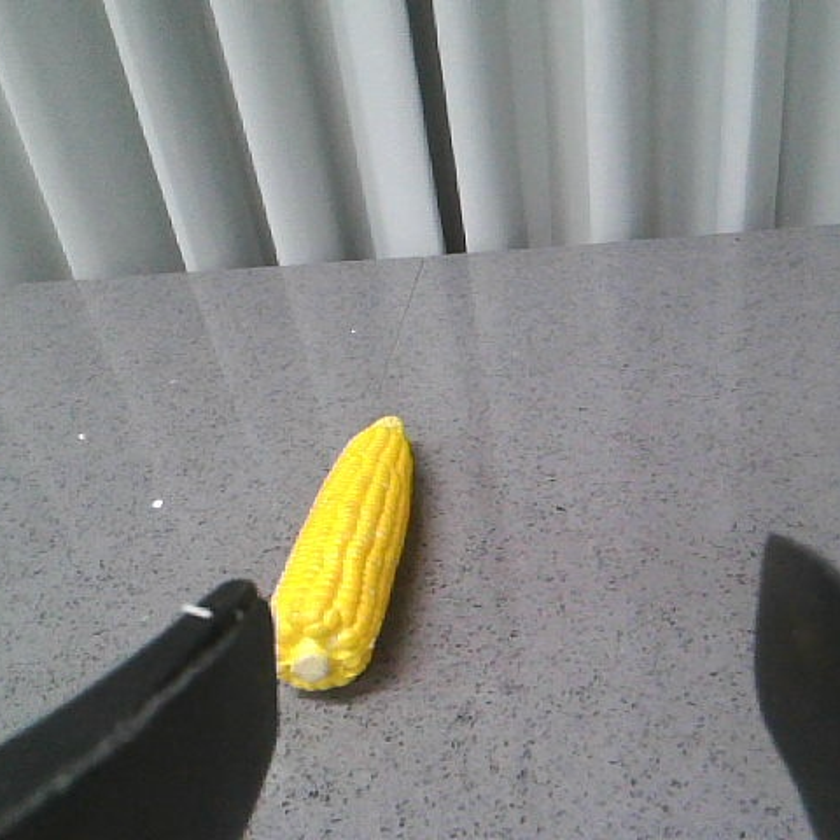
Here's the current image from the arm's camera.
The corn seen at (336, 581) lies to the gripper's left.
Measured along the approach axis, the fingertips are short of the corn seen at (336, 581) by 211 millimetres.
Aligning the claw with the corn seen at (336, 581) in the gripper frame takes 74 millimetres to the left and 126 millimetres down.
